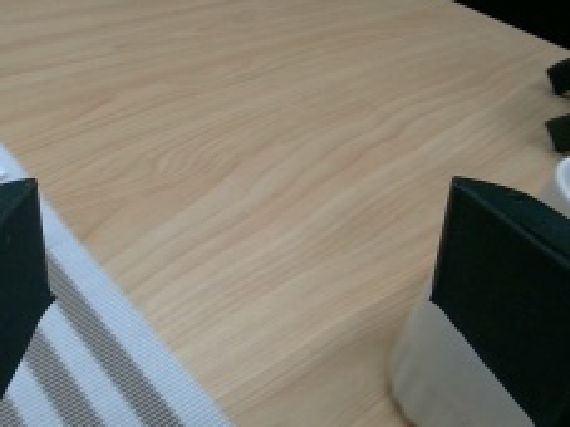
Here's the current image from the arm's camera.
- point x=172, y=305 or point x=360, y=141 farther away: Point x=360, y=141
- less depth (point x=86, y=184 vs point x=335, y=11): Point x=86, y=184
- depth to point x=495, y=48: 21 inches
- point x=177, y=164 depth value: 12 inches
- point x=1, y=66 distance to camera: 14 inches
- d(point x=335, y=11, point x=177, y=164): 12 inches
